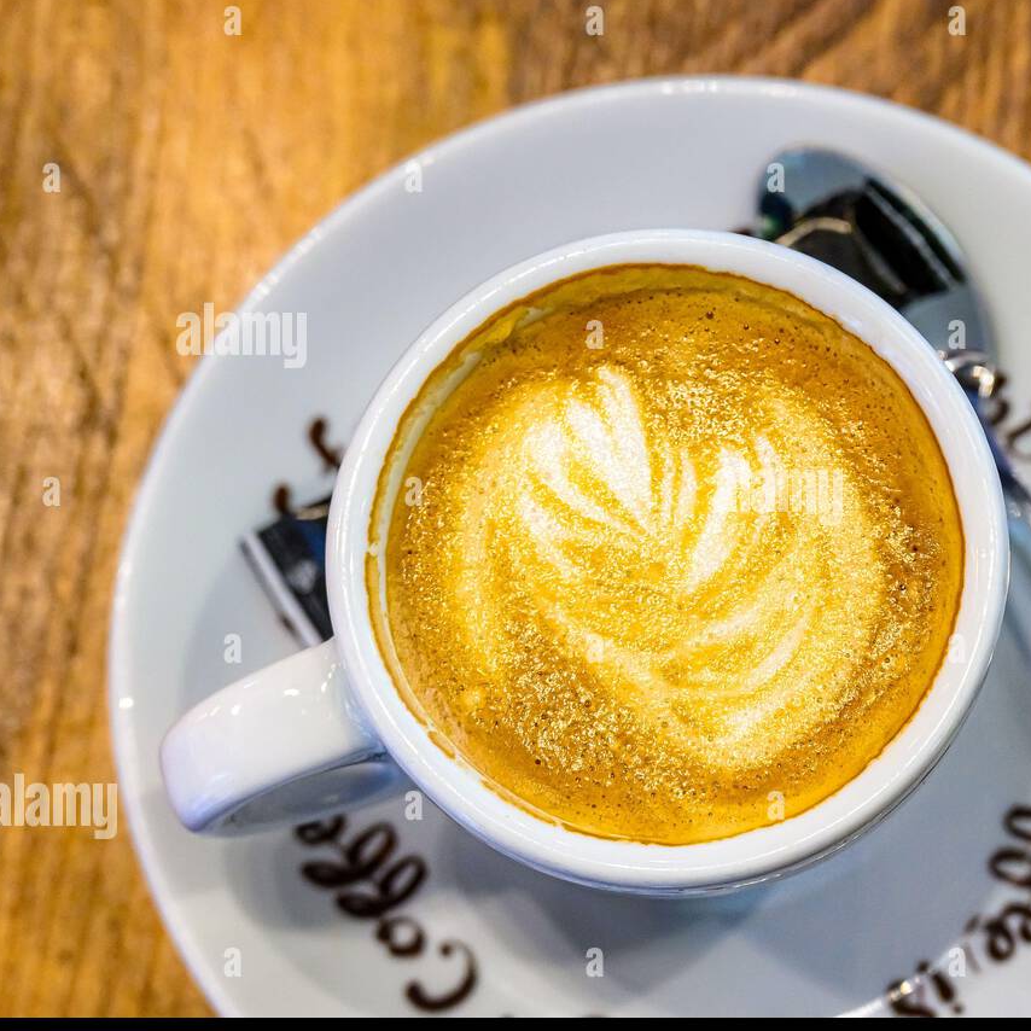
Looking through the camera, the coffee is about 21.1cm away.
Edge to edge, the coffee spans 6.2cm.
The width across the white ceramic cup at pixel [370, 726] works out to 6.3cm.
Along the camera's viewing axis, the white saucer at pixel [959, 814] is 23.2cm out.
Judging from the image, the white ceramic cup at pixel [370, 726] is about 9.1cm long.
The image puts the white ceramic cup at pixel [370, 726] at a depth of 20.1cm.
